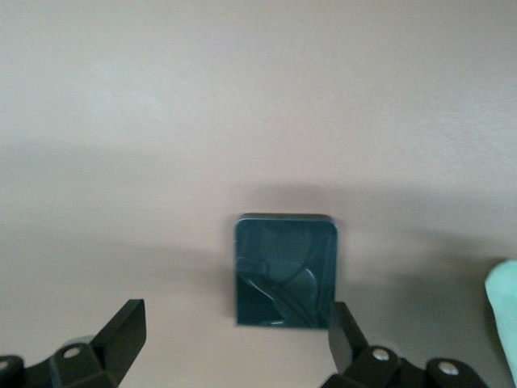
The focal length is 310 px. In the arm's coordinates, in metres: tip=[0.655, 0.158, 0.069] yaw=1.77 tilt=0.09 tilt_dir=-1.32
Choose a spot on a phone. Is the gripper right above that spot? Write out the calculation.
Phone: pixel (283, 272)
Where the gripper would land: (252, 268)
Error right in the picture ≈ 0.023 m
Error up in the picture ≈ -0.003 m
Picture right, in the arm's axes = (cos(yaw), sin(yaw)) = (cos(1.77), sin(1.77)) = (-0.198, 0.980)
Picture up, in the arm's axes = (-sin(yaw), cos(yaw)) = (-0.980, -0.198)
Move = error right · picture right + error up · picture up = 0.023 · (-0.198, 0.980) + (-0.003) · (-0.980, -0.198) = (-0.002, 0.023) m
Goal = tip + move = (0.655, 0.158) + (-0.002, 0.023) = (0.653, 0.181) m
Length of the move = √((-0.002)² + 0.023²) = 0.023 m
Lined up (within 0.02 m)? 0.023 ≥ 0.02, so no
